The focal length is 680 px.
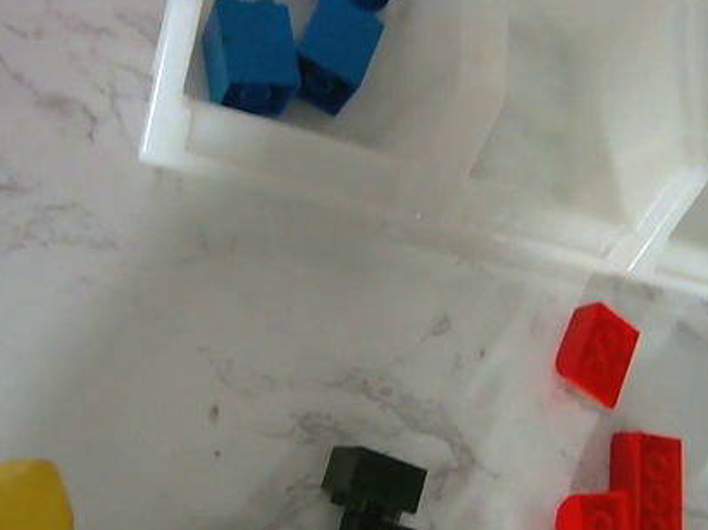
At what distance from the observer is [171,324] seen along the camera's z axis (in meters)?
0.282

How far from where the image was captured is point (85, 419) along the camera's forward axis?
0.857ft

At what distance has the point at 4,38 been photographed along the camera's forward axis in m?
0.285

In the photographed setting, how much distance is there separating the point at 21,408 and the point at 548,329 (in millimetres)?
249

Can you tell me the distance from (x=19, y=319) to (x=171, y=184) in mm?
81

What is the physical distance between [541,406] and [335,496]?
0.126m

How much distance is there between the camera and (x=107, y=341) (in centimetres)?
27.1

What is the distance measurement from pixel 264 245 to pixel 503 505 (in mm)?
169

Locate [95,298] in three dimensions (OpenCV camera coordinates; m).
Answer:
(-0.102, 0.014, 0.274)

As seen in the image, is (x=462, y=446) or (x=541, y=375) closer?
(x=462, y=446)

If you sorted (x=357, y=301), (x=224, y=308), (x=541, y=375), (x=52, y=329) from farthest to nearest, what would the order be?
(x=541, y=375), (x=357, y=301), (x=224, y=308), (x=52, y=329)

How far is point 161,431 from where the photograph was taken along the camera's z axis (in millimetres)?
270

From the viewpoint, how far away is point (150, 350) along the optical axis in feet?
0.907

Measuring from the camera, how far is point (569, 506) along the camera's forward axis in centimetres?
31.4

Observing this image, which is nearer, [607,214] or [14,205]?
[14,205]

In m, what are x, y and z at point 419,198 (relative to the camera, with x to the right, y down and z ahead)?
(0.029, -0.029, 0.295)

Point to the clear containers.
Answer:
(421, 190)

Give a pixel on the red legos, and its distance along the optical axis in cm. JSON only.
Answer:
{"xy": [645, 489], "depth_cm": 33.2}

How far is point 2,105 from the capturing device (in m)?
0.278
